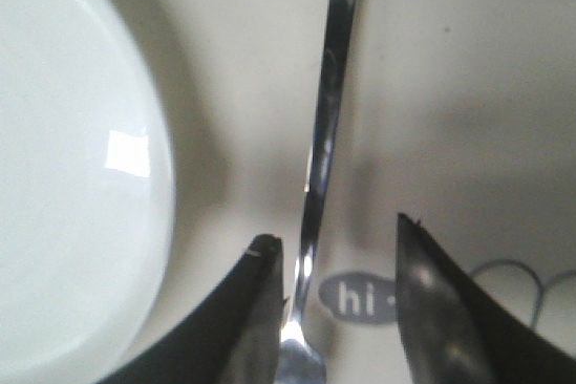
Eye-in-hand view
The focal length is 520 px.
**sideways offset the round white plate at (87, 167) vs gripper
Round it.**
left by 0.08 m

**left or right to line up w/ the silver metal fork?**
left

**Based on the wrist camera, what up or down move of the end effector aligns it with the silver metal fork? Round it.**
down by 0.05 m

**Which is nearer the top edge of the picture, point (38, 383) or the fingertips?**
the fingertips

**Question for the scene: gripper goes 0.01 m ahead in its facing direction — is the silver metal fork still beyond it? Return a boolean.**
true

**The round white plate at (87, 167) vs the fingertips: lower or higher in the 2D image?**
higher

